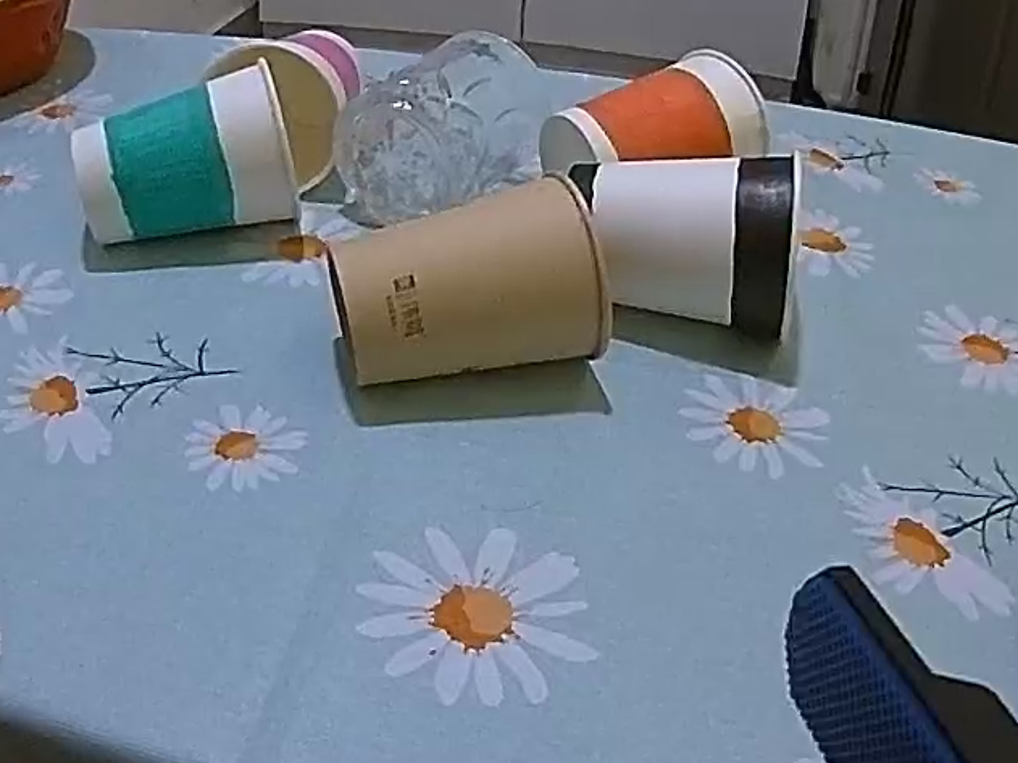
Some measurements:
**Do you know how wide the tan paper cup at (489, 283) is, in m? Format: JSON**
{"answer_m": 0.055}

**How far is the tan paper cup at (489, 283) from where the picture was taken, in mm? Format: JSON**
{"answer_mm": 328}

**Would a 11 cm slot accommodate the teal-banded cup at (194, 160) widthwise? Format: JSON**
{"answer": true}

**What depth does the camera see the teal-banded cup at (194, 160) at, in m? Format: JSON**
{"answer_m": 0.406}

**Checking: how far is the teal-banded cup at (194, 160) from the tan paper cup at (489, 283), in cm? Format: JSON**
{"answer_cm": 14.8}

